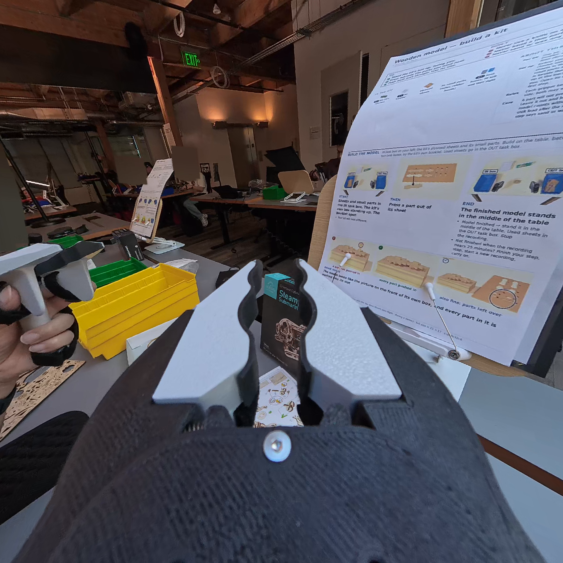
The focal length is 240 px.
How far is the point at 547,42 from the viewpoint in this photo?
26.1 cm

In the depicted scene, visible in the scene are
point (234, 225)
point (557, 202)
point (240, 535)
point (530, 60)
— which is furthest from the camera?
point (234, 225)

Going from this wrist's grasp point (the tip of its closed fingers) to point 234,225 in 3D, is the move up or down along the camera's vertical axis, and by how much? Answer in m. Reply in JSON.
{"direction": "up", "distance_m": 1.050}

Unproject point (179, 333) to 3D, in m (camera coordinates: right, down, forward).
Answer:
(-0.036, 0.018, 0.083)

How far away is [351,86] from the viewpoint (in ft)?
12.731

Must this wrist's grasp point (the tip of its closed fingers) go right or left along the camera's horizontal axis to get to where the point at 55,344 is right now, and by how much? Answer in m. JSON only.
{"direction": "left", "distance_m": 0.251}

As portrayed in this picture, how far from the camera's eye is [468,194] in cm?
28.2

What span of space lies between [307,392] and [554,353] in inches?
12.72

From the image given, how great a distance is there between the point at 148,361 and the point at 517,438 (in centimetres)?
48.5

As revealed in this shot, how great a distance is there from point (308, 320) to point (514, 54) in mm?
420

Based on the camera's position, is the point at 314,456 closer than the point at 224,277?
Yes

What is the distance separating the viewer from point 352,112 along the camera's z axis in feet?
13.241

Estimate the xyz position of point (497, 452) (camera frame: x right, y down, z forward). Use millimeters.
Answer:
(288, 228, 315)

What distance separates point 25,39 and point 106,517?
18.720 ft

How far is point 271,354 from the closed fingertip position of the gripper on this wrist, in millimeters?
402

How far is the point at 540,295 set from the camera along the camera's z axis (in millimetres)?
249

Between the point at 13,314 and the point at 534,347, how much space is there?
1.750 ft

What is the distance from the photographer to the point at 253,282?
11.4cm

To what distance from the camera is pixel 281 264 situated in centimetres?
273.5

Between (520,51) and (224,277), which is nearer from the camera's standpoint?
(520,51)

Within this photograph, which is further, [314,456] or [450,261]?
[450,261]

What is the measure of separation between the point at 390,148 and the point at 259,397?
449mm

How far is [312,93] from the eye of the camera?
4.492 meters

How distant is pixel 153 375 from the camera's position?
0.069 metres

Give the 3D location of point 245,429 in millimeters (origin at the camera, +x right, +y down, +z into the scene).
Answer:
(-8, 33, 53)

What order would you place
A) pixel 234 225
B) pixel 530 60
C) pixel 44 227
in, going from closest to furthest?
pixel 530 60 < pixel 44 227 < pixel 234 225

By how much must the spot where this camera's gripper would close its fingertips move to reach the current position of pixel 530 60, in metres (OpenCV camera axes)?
(0.276, -0.231, 0.107)
